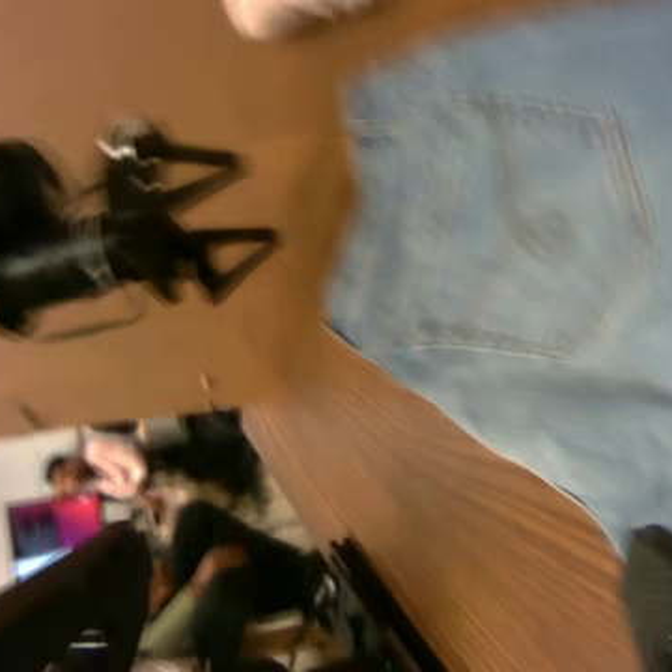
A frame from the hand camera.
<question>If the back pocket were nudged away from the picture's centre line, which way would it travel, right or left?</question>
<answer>right</answer>
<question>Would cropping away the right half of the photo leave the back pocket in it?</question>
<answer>no</answer>
